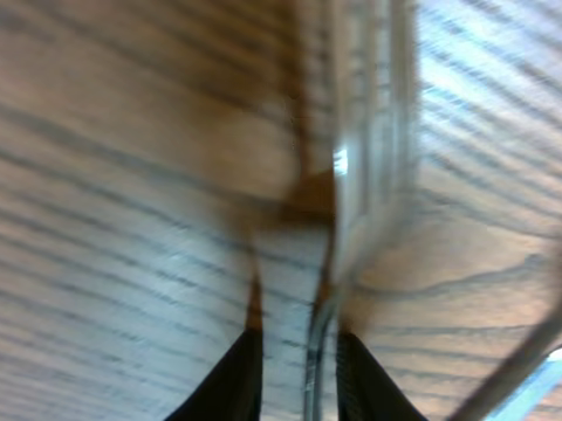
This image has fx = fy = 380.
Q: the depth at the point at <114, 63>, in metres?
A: 0.069 m
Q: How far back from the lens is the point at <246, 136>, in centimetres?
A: 7.4 cm
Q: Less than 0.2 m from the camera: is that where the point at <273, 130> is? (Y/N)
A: Y
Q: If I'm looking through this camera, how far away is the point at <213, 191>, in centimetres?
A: 7.9 cm
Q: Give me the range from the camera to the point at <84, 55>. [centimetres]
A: 6.9 cm
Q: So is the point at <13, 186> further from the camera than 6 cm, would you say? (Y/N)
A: Y
